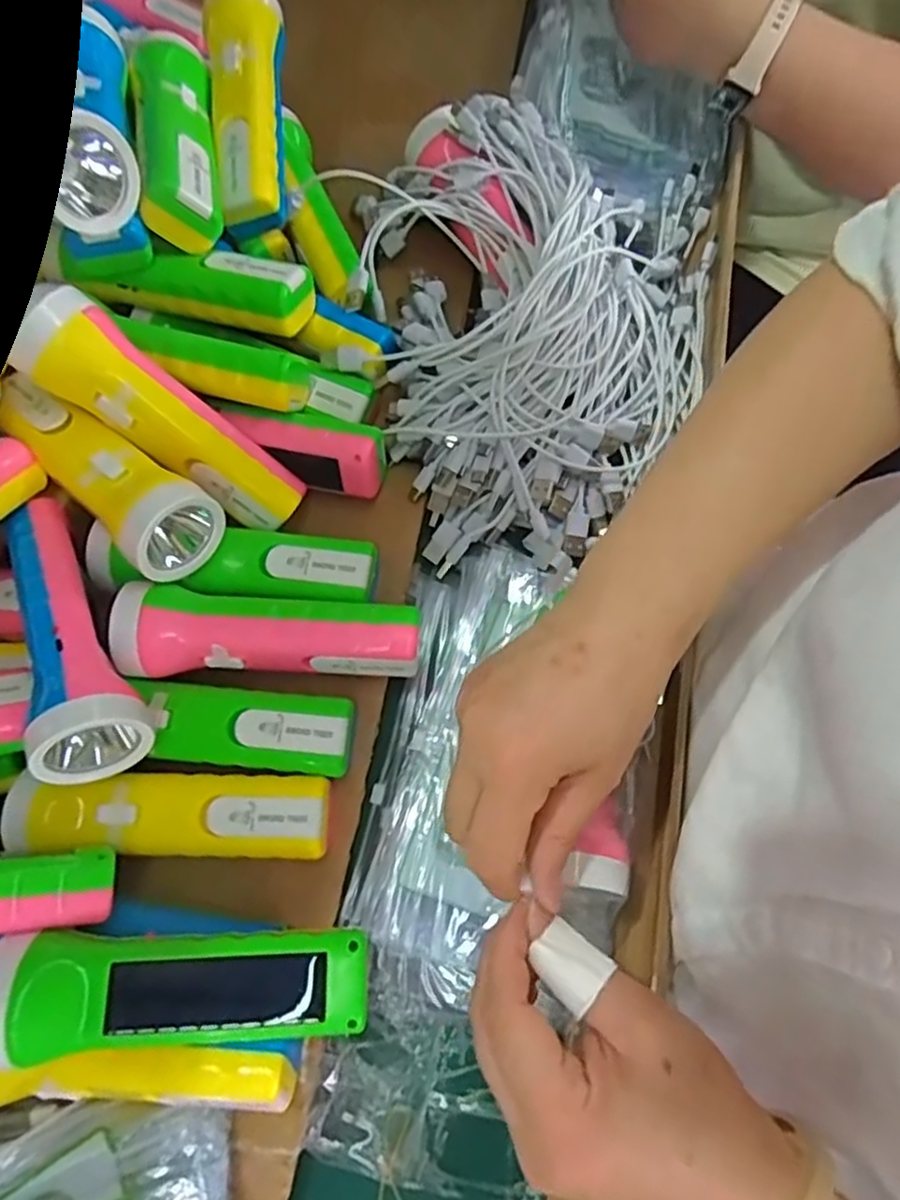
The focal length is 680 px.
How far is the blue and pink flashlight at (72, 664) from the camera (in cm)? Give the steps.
Endpoints: (49, 498), (74, 786)
Physical span ≈ 15.2 cm
Apparent span = √((74 - 49)² + (786 - 498)²) = 289 px
Depth = focal length · physical span / apparent span = 680 · 15.2 / 289 = 35.8 cm
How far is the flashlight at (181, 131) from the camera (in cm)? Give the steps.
Endpoints: (166, 32), (187, 254)
Physical span ≈ 13.5 cm
Apparent span = √((187 - 166)² + (254 - 32)²) = 223 px
Depth = focal length · physical span / apparent span = 680 · 13.5 / 223 = 41.2 cm
